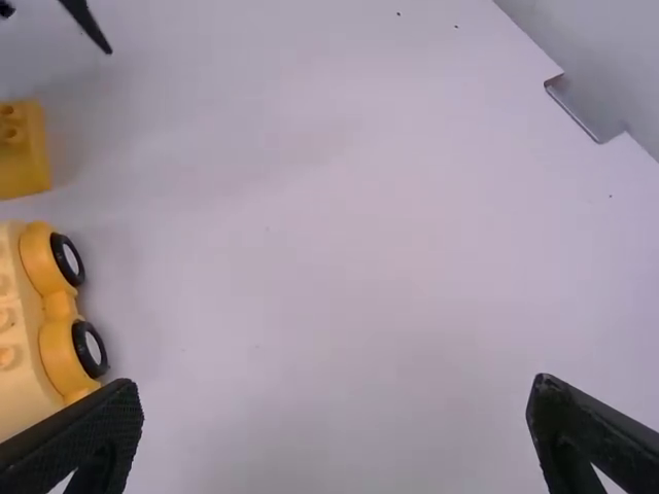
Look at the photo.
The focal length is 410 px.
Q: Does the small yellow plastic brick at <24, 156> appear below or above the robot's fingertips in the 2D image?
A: above
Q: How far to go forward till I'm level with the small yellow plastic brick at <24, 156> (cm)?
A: 14.4 cm
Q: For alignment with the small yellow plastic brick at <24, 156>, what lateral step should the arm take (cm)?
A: 16.6 cm left
